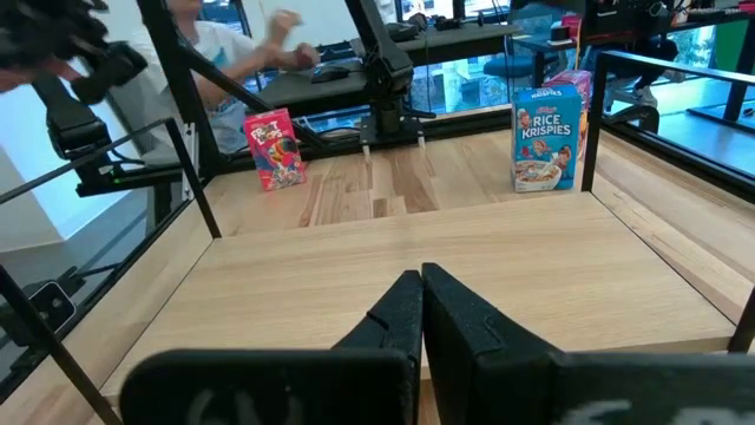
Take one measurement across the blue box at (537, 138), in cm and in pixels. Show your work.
True size ≈ 7.8 cm
Edges: (512, 138), (578, 138)
Size in the image = 578 − 512 = 66 px
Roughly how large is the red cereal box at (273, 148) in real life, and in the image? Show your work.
True size ≈ 12.3 cm
Edges: (264, 113), (284, 186)
Size in the image = √((284 − 264)² + (186 − 113)²) = 76 px
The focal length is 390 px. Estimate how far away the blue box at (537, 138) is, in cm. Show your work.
Depth = focal length × true size / size in the image = 390 × 7.8 / 66 = 46.1 cm
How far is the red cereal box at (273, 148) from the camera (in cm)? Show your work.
Depth = focal length × true size / size in the image = 390 × 12.3 / 76 = 63.1 cm
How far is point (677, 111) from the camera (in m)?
3.172
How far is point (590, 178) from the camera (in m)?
0.387
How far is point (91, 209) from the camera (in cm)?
264.4
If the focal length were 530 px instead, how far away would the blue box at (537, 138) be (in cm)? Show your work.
Depth = focal length × true size / size in the image = 530 × 7.8 / 66 = 62.6 cm
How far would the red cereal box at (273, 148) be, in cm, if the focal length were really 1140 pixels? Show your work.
Depth = focal length × true size / size in the image = 1140 × 12.3 / 76 = 184.5 cm
